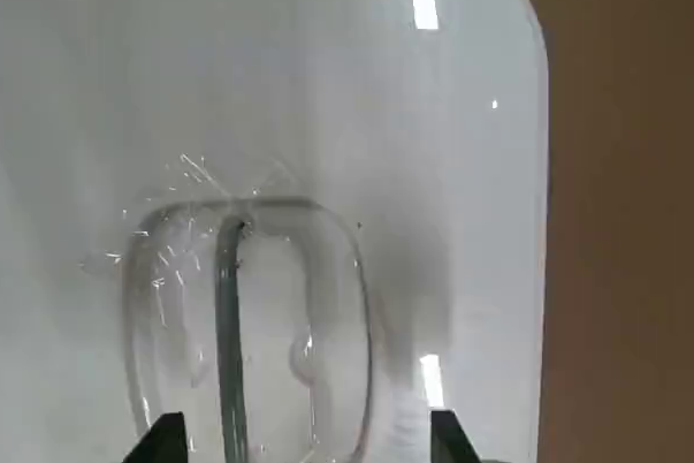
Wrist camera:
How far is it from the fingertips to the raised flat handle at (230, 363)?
0.039 m.

